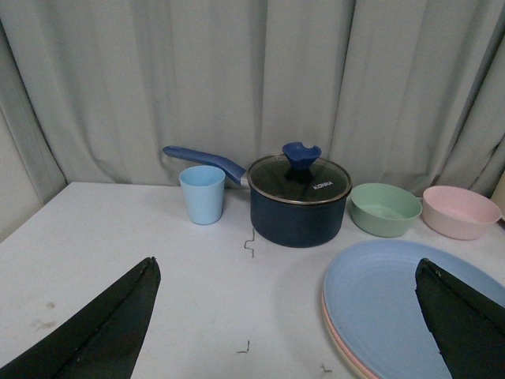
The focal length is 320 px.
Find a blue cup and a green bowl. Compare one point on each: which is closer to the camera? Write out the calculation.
Blue cup: pixel (206, 211), depth ≈ 53.2 cm
Green bowl: pixel (384, 209), depth ≈ 59.3 cm
Compare the depths: 53.2 < 59.3
Closer: blue cup
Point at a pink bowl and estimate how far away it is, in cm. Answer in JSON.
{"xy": [472, 209], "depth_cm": 57.8}
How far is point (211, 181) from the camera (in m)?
0.559
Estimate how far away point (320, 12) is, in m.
0.449
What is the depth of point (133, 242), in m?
0.511
